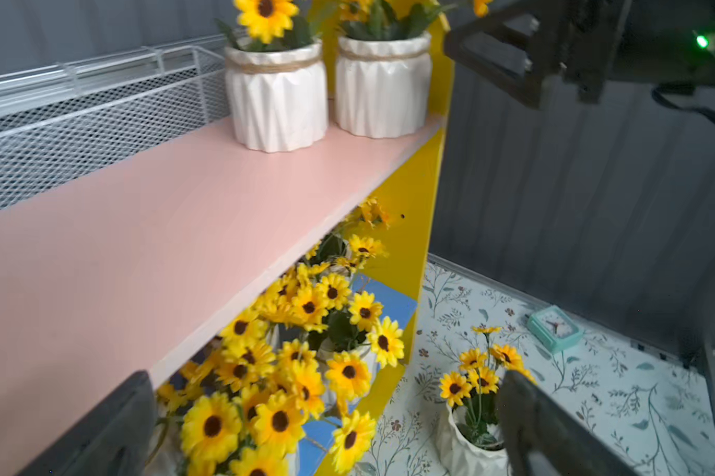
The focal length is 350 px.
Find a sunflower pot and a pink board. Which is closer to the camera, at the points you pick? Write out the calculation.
Sunflower pot: at (382, 70), depth ≈ 30.1 cm
Pink board: at (110, 272), depth ≈ 19.8 cm
Comparison: 19.8 < 30.1
Answer: pink board
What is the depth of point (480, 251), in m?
0.781
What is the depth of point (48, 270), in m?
0.200
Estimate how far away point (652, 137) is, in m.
0.525
